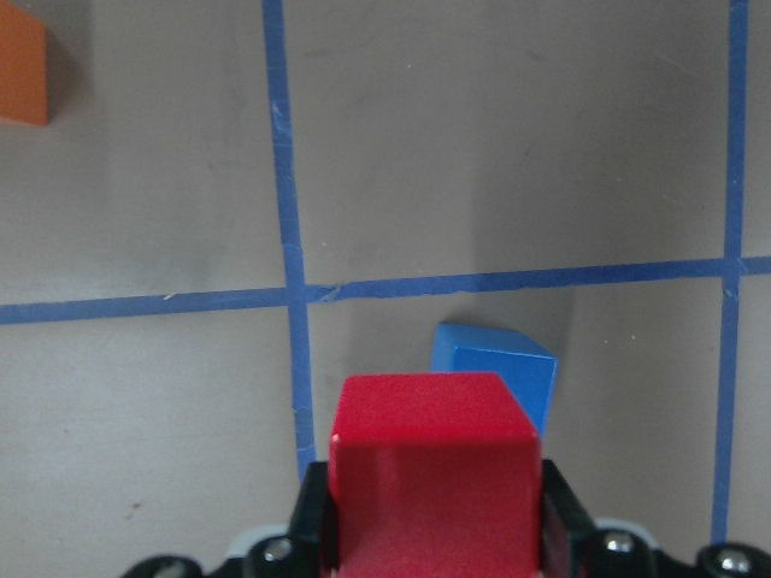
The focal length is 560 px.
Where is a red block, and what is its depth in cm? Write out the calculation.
Location: (435, 452)
Edge pixels: (329, 475), (540, 475)
Span in the image = 540 - 329 = 211 px
Real span ≈ 5.0 cm
Distance = focal length × real span / span in the image = 560 × 5.0 / 211 = 13.3 cm
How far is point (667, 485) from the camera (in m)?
0.323
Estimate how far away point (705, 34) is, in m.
0.288
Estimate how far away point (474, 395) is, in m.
0.158
